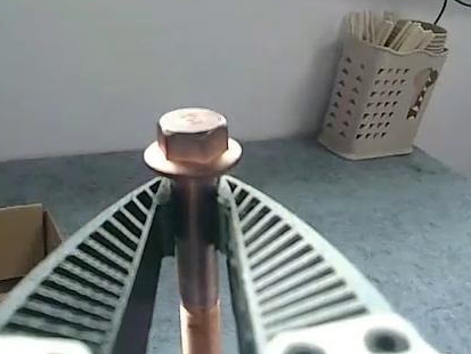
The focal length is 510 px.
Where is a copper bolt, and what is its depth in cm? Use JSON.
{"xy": [193, 151], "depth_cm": 11.3}
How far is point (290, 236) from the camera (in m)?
0.10
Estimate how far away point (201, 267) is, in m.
0.12
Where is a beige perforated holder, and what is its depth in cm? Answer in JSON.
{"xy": [383, 88], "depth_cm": 67.7}
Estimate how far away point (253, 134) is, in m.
0.69
